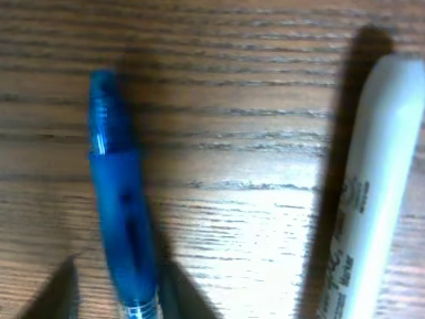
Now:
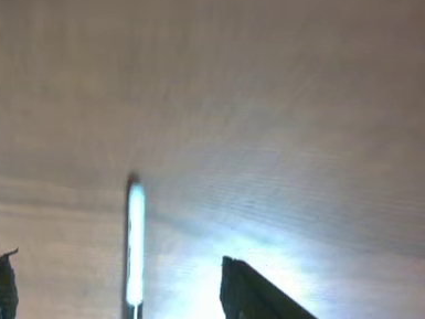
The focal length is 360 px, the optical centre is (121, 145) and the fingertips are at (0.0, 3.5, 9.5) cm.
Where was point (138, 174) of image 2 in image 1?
[391, 41]
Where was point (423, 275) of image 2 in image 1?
out of view
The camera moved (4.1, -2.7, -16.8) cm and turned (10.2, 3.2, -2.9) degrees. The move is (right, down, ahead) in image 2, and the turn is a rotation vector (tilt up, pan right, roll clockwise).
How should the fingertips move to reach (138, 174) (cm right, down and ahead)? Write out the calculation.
In image 1: (391, 41)
Lens distortion: small
Without the rotation = (391, 41) rotated by (-10.2, -3.2, 2.9) degrees = (356, 123)
Disparity in x = 356 - 138 = 218 px
Pixels from centre = 356 - 121 = 235 px
Depth = (focal length * move right - pixels from centre * move ahead) / disparity = (360 * 4.1 - 235 * (-16.8)) / 218 = (1476 - (-3948)) / 218 = 5424 / 218 = 24.9 cm
Right of the camera = (x - centre x) * depth / focal length = (138 - 121) * 24.9 / 360 = 1.2 cm
Down from the camera = (y - centre y) * depth / focal length = (174 - 145) * 24.9 / 360 = 2.0 cm
From the fingertips = (right, down, depth) - fingertips = (1.2, 2.0, 24.9) - (0.0, 3.5, 9.5) = (1.2, -1.5, 15.4) cm
Would the fingertips close on that exact spot? no
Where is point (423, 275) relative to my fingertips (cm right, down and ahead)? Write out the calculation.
In image 1: out of view, so can't triangulate
Depth ~ 24.9 cm
Right of the camera ~ 21.2 cm
Down from the camera ~ 9.1 cm
From the fingertips = (right, down, depth) - fingertips = (21.2, 9.1, 24.9) - (0.0, 3.5, 9.5) = (21.2, 5.6, 15.4) cm
Would the fingertips close on that exact spot? no
